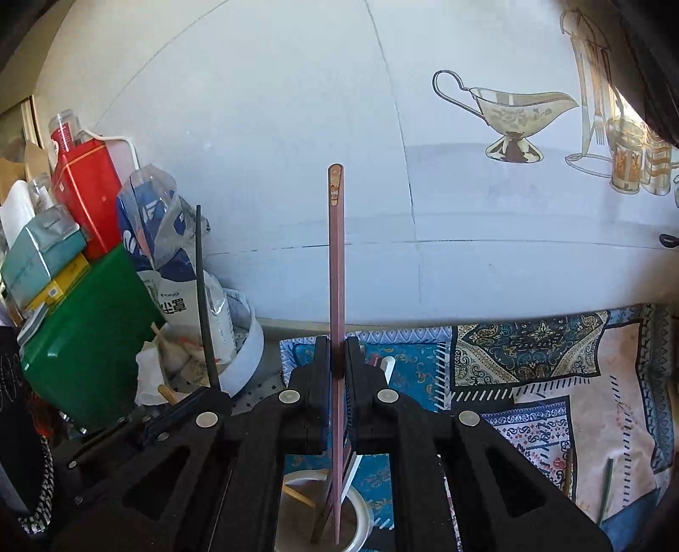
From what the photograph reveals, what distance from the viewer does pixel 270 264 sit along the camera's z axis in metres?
0.326

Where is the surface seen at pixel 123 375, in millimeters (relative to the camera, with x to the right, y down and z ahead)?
(-333, 152, 299)

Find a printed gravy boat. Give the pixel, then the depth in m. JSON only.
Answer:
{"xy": [514, 115], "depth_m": 0.139}

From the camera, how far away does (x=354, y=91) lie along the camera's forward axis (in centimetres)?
17.1

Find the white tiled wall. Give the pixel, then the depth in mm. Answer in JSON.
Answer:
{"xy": [297, 128], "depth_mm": 205}

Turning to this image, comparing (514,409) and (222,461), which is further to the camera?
(514,409)

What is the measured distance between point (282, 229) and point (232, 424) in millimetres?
241

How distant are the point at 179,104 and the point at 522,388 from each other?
1.728ft

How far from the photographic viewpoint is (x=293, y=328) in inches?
15.08

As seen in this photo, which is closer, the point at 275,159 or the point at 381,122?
the point at 381,122

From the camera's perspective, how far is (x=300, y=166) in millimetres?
230

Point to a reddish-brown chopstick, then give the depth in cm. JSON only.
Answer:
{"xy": [336, 297], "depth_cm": 11.5}

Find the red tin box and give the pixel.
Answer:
(87, 191)

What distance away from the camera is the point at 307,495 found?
0.167 metres

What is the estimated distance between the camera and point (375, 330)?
0.337 m

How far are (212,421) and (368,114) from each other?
22.2cm

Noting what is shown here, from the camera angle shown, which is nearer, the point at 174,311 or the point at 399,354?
the point at 174,311

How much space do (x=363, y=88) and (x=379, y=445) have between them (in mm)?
226

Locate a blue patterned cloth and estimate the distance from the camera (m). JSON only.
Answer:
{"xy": [425, 374], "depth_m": 0.311}

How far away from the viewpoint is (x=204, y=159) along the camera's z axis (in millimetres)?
249

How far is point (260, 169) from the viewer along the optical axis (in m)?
0.243

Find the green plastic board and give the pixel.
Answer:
[85,340]

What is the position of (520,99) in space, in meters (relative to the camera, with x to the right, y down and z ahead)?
(0.149, -0.142, 0.127)
